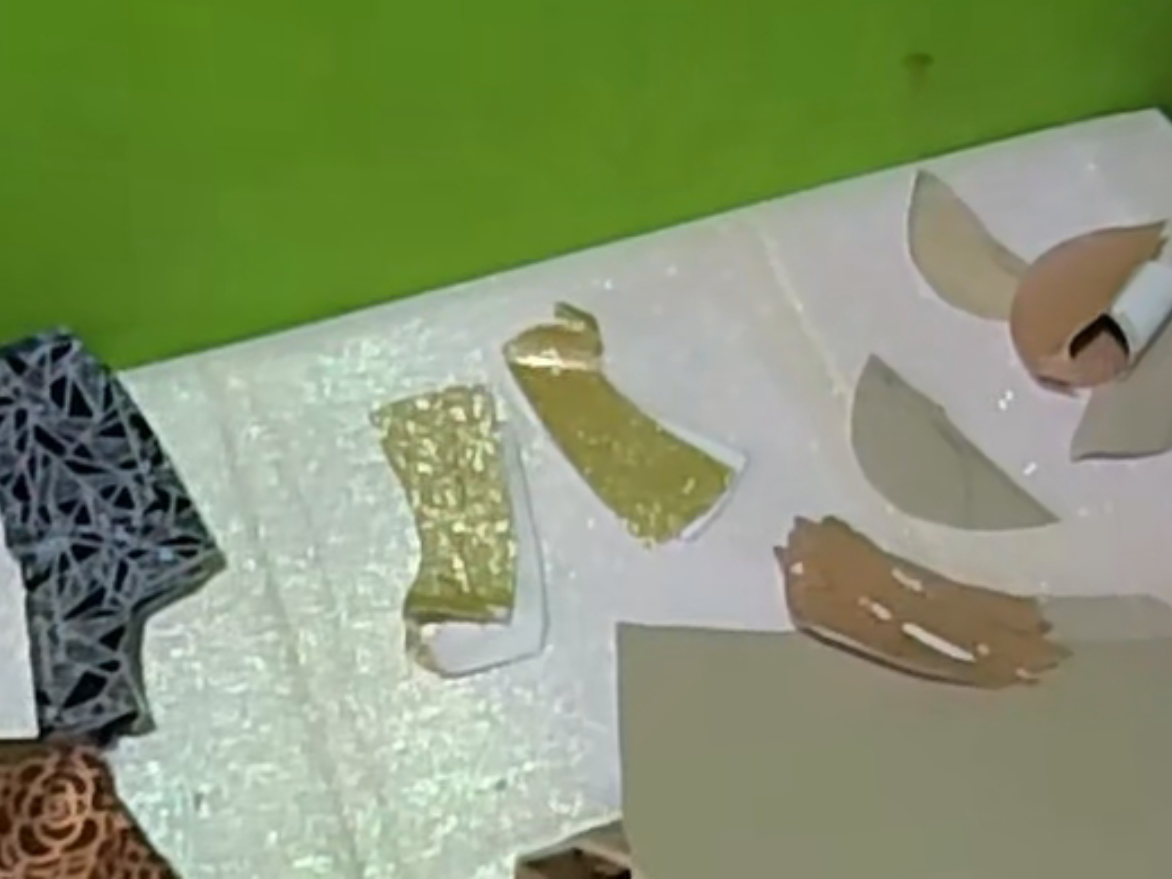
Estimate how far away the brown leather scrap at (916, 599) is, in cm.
63.9
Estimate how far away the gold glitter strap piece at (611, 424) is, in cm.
69.0
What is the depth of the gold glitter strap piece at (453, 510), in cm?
65.7
